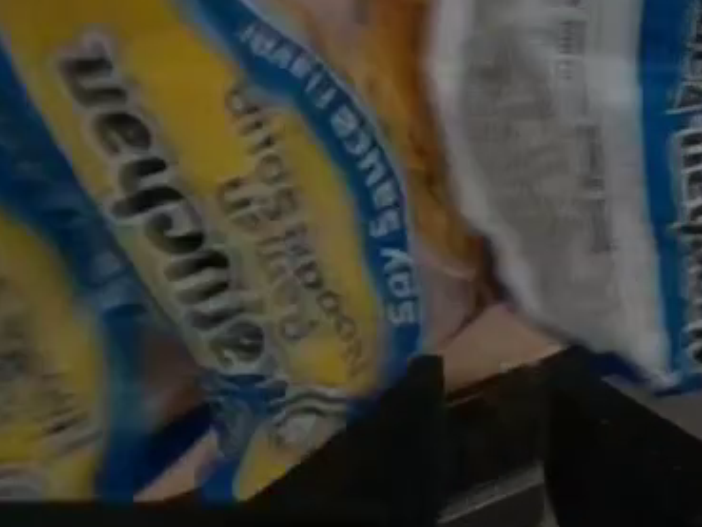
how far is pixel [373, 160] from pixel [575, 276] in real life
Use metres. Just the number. 0.057
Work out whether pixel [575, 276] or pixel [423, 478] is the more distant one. pixel [575, 276]
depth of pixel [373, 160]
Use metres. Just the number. 0.149
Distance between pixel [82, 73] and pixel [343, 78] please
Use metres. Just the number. 0.053
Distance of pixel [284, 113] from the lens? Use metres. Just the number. 0.138
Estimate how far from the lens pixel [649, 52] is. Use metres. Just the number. 0.112
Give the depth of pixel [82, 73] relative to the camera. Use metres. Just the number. 0.126
